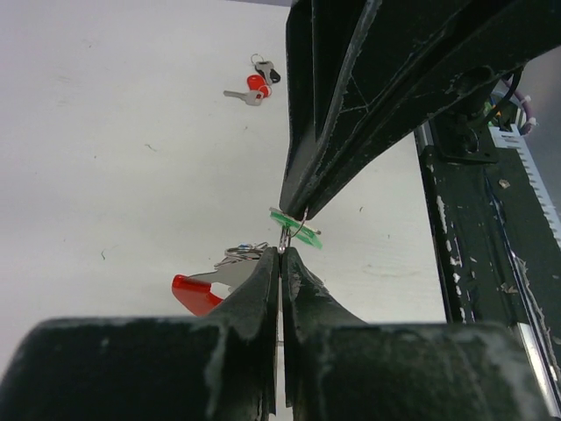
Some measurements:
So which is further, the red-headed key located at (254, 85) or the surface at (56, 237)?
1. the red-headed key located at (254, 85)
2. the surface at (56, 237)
1. the red-headed key located at (254, 85)
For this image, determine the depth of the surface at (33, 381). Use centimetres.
3.0cm
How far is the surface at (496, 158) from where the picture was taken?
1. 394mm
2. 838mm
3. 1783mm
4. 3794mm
1. 394mm
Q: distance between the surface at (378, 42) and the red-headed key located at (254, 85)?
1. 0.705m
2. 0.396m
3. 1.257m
2. 0.396m
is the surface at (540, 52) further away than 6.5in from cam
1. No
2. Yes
1. No
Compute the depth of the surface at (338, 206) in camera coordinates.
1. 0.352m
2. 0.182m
1. 0.352m
